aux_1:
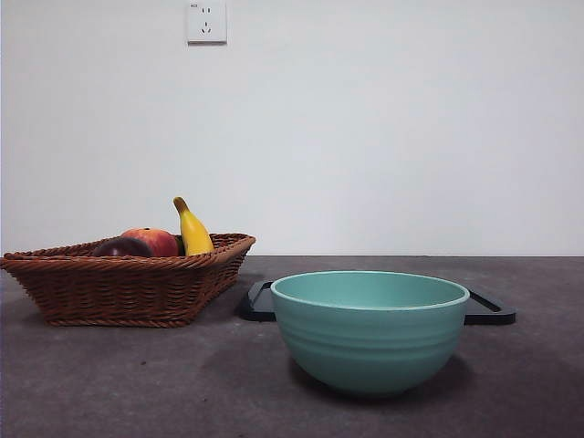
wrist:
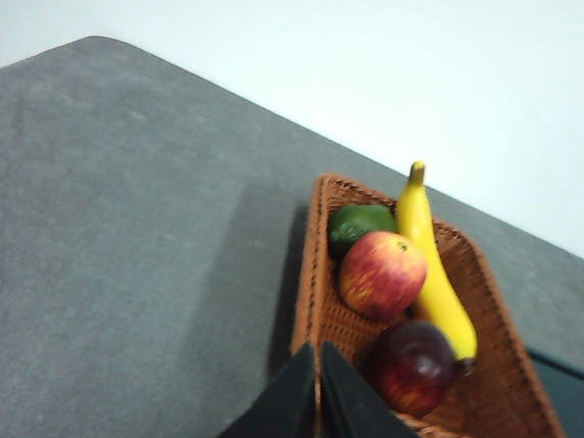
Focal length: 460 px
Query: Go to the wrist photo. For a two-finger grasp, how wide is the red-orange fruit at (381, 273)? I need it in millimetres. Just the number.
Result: 67
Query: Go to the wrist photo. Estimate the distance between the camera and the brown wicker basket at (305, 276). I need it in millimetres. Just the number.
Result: 318
